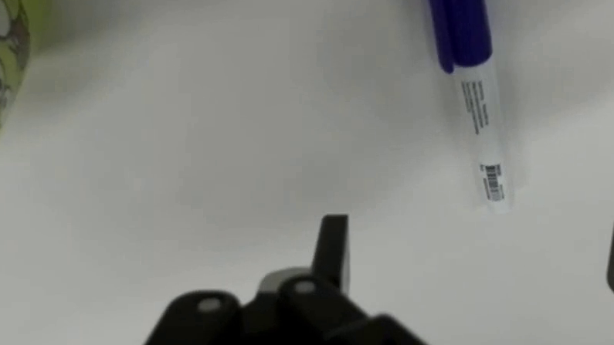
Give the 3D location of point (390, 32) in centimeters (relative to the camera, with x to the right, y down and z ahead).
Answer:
(3.1, -5.2, 20.9)

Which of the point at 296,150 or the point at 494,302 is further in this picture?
the point at 494,302

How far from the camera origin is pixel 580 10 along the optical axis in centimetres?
20.3

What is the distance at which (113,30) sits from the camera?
8.08 inches

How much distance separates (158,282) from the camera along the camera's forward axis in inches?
12.45

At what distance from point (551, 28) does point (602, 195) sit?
0.117m

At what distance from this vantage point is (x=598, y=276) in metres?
0.336

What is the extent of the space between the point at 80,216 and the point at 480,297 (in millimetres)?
231

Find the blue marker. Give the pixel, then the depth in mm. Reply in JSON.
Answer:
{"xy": [477, 96], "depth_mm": 226}

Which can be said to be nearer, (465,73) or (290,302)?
(290,302)

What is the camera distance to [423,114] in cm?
23.8

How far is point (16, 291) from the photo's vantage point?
31.6cm

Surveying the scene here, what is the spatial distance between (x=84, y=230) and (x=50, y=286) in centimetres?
5.4

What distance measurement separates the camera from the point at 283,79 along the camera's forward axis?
0.729 feet

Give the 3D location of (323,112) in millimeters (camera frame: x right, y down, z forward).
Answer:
(7, -25, 235)

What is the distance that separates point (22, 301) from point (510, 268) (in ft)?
0.891

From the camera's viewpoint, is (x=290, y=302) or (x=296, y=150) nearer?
(x=290, y=302)

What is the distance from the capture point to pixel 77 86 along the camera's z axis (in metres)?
0.222
